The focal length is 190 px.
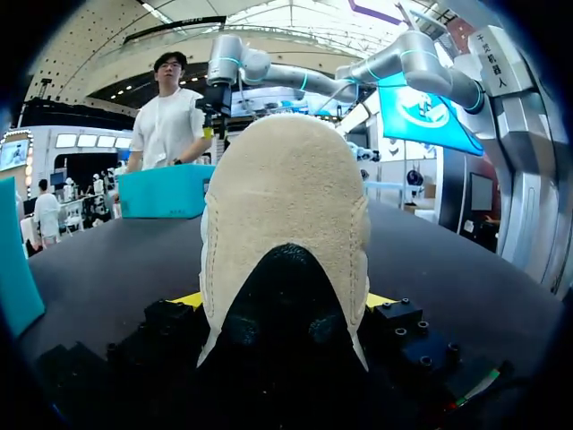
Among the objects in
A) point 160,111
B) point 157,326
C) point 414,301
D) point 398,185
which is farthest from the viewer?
point 398,185

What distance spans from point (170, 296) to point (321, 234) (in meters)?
0.161

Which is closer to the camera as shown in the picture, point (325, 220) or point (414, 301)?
point (325, 220)

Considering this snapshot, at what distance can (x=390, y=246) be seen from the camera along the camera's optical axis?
266 mm

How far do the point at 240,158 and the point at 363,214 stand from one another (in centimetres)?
5.1

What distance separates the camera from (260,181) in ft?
0.208

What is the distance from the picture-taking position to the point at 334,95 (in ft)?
2.007

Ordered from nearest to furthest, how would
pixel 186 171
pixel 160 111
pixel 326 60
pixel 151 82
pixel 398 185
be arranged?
pixel 186 171 → pixel 160 111 → pixel 398 185 → pixel 151 82 → pixel 326 60

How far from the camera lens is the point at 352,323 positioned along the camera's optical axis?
6.1 cm

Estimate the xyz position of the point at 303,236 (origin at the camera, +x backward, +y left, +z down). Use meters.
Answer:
(-0.062, -0.006, 0.006)

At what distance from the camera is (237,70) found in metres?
0.471

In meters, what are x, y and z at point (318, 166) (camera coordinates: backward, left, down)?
(-0.064, -0.012, -0.019)

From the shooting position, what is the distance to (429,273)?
0.575ft

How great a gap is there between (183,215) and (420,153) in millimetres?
3838

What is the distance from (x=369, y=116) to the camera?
4.436 metres

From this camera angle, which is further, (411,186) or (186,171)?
(411,186)

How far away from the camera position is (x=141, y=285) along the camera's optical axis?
15.2 centimetres

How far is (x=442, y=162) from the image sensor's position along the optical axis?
1319 millimetres

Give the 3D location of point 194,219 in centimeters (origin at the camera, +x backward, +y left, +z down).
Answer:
(-44.0, 22.7, -0.1)

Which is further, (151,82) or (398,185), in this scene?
(151,82)

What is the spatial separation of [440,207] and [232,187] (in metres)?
2.082

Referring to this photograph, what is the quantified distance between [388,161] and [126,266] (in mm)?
4967

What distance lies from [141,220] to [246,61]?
0.584m
